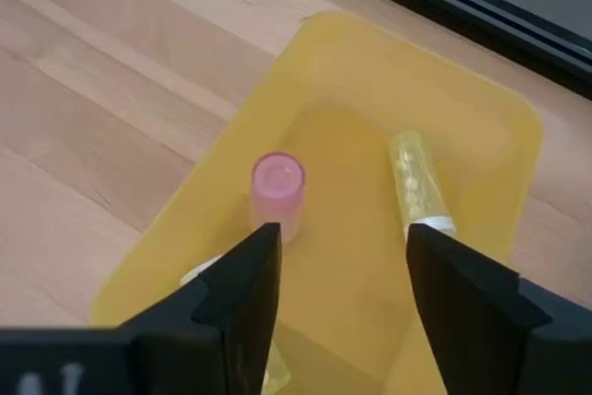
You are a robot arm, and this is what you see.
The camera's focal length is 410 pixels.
(1) Are the robot's fingers to the left of the pink bottle near <278, 181>? Write 1 for yes and 0 for no.
Solution: 0
(2) Tell me, which is closer to the gripper's fingertips: the yellow bin near <500, 144> or the pale bottle near <419, 183>?
Solution: The pale bottle
(3) If the gripper moves 5 inches straight forward, do its fingertips overshoot the position level with the pink bottle near <278, 181>? Write 1 for yes and 0 for no.
Solution: 1
